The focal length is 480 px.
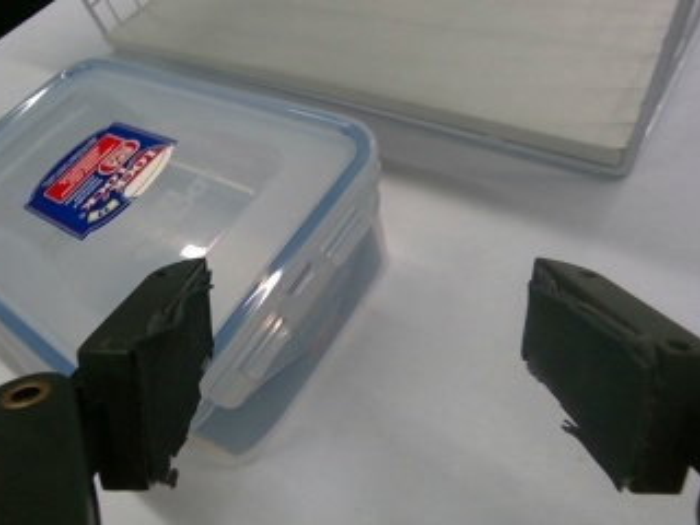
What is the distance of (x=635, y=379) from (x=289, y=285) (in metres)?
0.09

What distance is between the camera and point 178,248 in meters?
0.15

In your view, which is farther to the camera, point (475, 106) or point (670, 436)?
point (475, 106)

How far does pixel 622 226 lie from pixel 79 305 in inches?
8.16

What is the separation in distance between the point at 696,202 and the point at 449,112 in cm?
11.3

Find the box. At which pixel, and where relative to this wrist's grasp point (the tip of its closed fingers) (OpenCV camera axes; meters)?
(149, 252), offset (-0.069, -0.010, 0.041)

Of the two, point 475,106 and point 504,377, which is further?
point 475,106

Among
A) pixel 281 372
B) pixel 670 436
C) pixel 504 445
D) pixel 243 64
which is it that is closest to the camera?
pixel 670 436

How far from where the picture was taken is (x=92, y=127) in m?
0.20

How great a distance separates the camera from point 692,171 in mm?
208

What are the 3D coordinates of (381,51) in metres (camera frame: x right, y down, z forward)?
(0.019, -0.126, 0.284)

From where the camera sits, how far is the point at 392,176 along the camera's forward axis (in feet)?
0.80

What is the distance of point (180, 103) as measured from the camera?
0.649 feet

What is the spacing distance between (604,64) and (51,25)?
0.48 meters

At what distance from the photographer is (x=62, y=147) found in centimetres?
19.8

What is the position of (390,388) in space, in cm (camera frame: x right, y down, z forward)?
(1.5, 4.9, 18.5)

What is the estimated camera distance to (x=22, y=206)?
7.11 inches

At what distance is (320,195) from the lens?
155 mm
